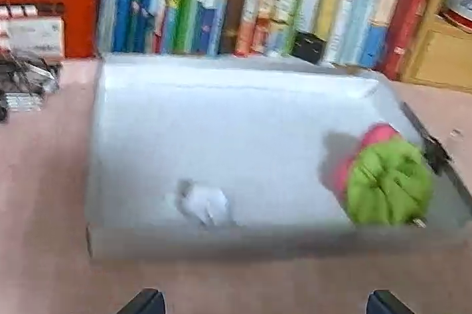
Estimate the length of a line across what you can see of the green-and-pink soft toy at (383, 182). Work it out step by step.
Physical size ≈ 7.3 cm
Edge pixels: (351, 157), (424, 215)
Size in pixels = √((424 - 351)² + (215 - 157)²) = 93 px
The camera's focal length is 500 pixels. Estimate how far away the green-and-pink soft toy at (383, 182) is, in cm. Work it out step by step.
Depth = focal length × physical size / size in pixels = 500 × 7.3 / 93 = 39.2 cm
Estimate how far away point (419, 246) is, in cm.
37.3
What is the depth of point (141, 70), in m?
0.463
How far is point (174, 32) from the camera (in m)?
0.531
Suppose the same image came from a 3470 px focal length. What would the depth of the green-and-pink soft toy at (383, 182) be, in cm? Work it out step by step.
Depth = focal length × physical size / size in pixels = 3470 × 7.3 / 93 = 272.4 cm
